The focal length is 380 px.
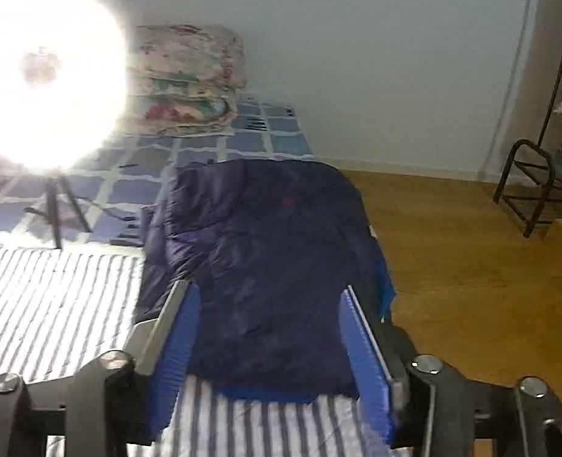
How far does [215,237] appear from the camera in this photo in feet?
1.417

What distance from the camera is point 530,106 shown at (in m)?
1.732

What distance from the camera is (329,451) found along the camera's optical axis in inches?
15.34

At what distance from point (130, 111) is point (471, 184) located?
1.716m

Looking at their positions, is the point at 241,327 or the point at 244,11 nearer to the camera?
the point at 241,327

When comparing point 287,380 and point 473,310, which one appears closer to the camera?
point 287,380

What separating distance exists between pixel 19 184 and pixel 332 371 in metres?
0.818

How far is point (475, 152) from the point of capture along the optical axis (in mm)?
1861

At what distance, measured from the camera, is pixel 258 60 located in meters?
1.479

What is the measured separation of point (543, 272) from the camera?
1272mm

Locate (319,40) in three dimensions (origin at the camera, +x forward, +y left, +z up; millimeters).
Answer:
(1458, -168, 786)

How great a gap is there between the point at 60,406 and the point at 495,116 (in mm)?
2166

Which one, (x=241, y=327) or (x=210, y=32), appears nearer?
(x=241, y=327)

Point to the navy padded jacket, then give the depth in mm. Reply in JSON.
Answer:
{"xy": [263, 268], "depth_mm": 406}

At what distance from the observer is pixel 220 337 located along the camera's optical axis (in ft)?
1.175

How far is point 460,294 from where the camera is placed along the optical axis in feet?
3.770

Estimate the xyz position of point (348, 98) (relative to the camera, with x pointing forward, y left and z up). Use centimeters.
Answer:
(162.3, -30.9, 57.9)

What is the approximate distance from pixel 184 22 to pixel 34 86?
3.530 ft
